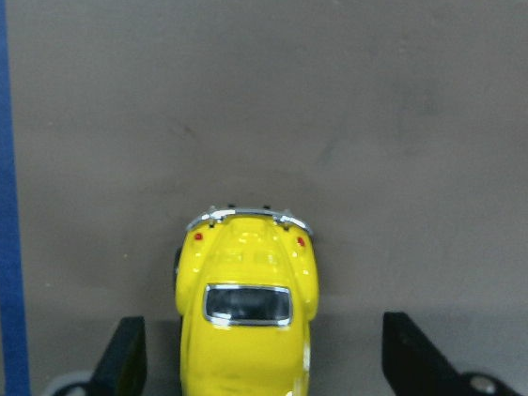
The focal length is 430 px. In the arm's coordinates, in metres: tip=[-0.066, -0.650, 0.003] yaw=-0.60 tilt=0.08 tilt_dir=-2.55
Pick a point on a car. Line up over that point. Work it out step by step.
Car: pixel (247, 283)
Where the gripper would land: (262, 325)
Error right in the picture ≈ -0.006 m
Error up in the picture ≈ 0.031 m
Picture right, in the arm's axes = (cos(yaw), sin(yaw)) = (cos(-0.60), sin(-0.60)) = (0.825, -0.565)
Picture up, in the arm's axes = (-sin(yaw), cos(yaw)) = (0.565, 0.825)
Move = error right × picture right + error up × picture up = -0.006 × (0.825, -0.565) + 0.031 × (0.565, 0.825) = (0.013, 0.029) m
Goal = tip + move = (-0.066, -0.650) + (0.013, 0.029) = (-0.053, -0.621) m
Length of the move = √(0.013² + 0.029²) = 0.032 m
Lined up to begin with (within 0.02 m)? 0.032 ≥ 0.02, so no
